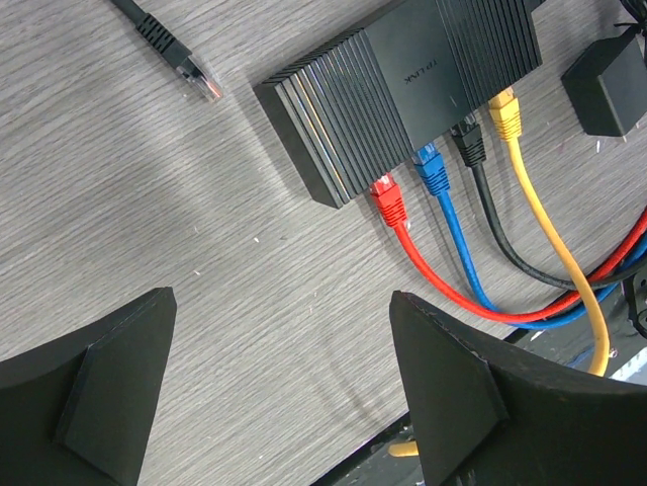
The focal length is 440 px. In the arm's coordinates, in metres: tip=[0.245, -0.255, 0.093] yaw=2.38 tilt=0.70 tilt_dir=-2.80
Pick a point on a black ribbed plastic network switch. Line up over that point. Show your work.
Black ribbed plastic network switch: pixel (362, 101)
Where the gripper would land: (225, 240)
Offset right in the picture: about 0.059 m
Offset up in the picture: about 0.067 m
Picture right, in the arm's axes = (cos(yaw), sin(yaw)) = (cos(2.38), sin(2.38)) = (-0.724, 0.690)
Picture up, in the arm's axes = (-sin(yaw), cos(yaw)) = (-0.690, -0.724)
Move = offset right * picture right + offset up * picture up = 0.059 * (-0.724, 0.690) + 0.067 * (-0.690, -0.724) = (-0.089, -0.008) m
New position = tip + move = (0.245, -0.255) + (-0.089, -0.008) = (0.156, -0.263) m
Distance to move = sqrt((-0.089)^2 + (-0.008)^2) = 0.089 m
Lined up before the move (within 0.02 m)? 0.089 >= 0.02, so no
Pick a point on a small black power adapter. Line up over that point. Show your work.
Small black power adapter: pixel (606, 80)
Where the gripper would land: (225, 240)
Offset right in the picture: about 0.223 m
Offset up in the picture: about 0.084 m
Picture right, in the arm's axes = (cos(yaw), sin(yaw)) = (cos(2.38), sin(2.38)) = (-0.724, 0.690)
Picture up, in the arm's axes = (-sin(yaw), cos(yaw)) = (-0.690, -0.724)
Move = offset right * picture right + offset up * picture up = 0.223 * (-0.724, 0.690) + 0.084 * (-0.690, -0.724) = (-0.219, 0.093) m
New position = tip + move = (0.245, -0.255) + (-0.219, 0.093) = (0.026, -0.162) m
Distance to move = sqrt((-0.219)^2 + 0.093^2) = 0.238 m
Lined up before the move (within 0.02 m)? 0.238 >= 0.02, so no
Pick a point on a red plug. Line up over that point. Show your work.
Red plug: pixel (385, 191)
Where the gripper would land: (225, 240)
Offset right in the picture: about 0.082 m
Offset up in the picture: about 0.023 m
Picture right, in the arm's axes = (cos(yaw), sin(yaw)) = (cos(2.38), sin(2.38)) = (-0.724, 0.690)
Picture up, in the arm's axes = (-sin(yaw), cos(yaw)) = (-0.690, -0.724)
Move = offset right * picture right + offset up * picture up = 0.082 * (-0.724, 0.690) + 0.023 * (-0.690, -0.724) = (-0.075, 0.040) m
New position = tip + move = (0.245, -0.255) + (-0.075, 0.040) = (0.170, -0.215) m
Distance to move = sqrt((-0.075)^2 + 0.040^2) = 0.085 m
Lined up before the move (within 0.02 m)? 0.085 >= 0.02, so no
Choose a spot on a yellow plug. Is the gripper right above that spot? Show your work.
Yellow plug: pixel (504, 110)
Where the gripper would land: (225, 240)
Offset right in the picture: about 0.156 m
Offset up in the picture: about 0.066 m
Picture right, in the arm's axes = (cos(yaw), sin(yaw)) = (cos(2.38), sin(2.38)) = (-0.724, 0.690)
Picture up, in the arm's axes = (-sin(yaw), cos(yaw)) = (-0.690, -0.724)
Move = offset right * picture right + offset up * picture up = 0.156 * (-0.724, 0.690) + 0.066 * (-0.690, -0.724) = (-0.158, 0.060) m
New position = tip + move = (0.245, -0.255) + (-0.158, 0.060) = (0.087, -0.195) m
Distance to move = sqrt((-0.158)^2 + 0.060^2) = 0.169 m
Lined up (within 0.02 m)? 0.169 >= 0.02, so no
